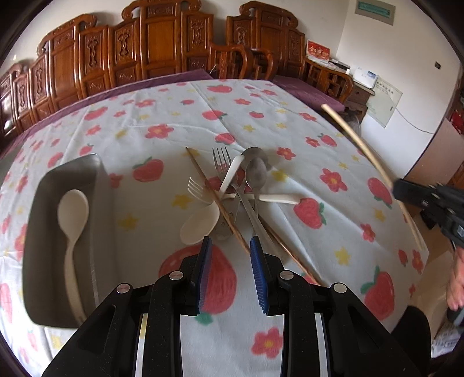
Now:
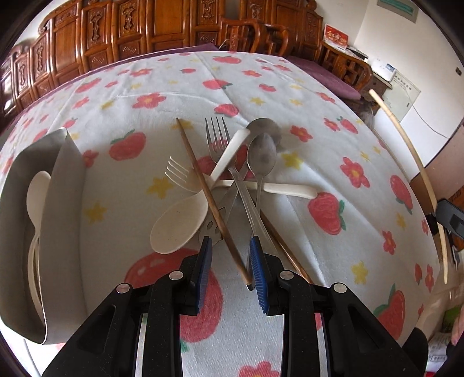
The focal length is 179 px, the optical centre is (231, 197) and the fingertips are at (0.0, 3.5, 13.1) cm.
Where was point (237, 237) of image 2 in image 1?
[244, 232]
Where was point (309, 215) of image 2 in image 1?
[295, 215]
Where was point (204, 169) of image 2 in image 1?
[214, 186]
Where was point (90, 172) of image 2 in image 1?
[117, 191]
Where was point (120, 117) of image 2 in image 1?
[136, 145]
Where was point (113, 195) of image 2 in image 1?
[142, 208]
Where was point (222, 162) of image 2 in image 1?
[227, 180]
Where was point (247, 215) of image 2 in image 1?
[249, 217]
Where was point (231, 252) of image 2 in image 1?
[240, 242]
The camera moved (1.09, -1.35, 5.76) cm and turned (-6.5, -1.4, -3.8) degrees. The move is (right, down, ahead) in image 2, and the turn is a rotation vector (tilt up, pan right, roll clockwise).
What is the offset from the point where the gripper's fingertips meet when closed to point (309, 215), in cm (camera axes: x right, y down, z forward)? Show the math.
Match in image 1: (295, 215)
Lens distortion: small
Corrected for the turn = (295, 215) rotated by (6.5, 1.4, 3.8) degrees = (299, 199)
Parallax in y = 199 - 215 = -16 px
Pixels from centre = 199 - 197 = 2 px
Depth = (focal length × move down - pixels from centre × move ahead) / parallax = (179 × (-1.35) - 2 × 5.76) / (-16) = (-241.65 - 11.52) / (-16) = -253.17 / (-16) = 15.8 cm
Right of the camera ≈ 7.4 cm
Down from the camera ≈ 1.8 cm
From the fingertips = (right, down, depth) - fingertips = (7.4, 1.8, 15.8) - (0.0, 3.5, 13.1) = (7.4, -1.7, 2.7) cm
Is that point where the fingertips would close? no
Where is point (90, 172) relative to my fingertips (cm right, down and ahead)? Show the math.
Match in image 1: (117, 191)
Lens distortion: too large to triangulate
Estimated depth ≈ 15.6 cm
Right of the camera ≈ -16.3 cm
Down from the camera ≈ -2.9 cm
From the fingertips = (right, down, depth) - fingertips = (-16.3, -2.9, 15.6) - (0.0, 3.5, 13.1) = (-16.3, -6.4, 2.5) cm
Is that point where the fingertips would close? no
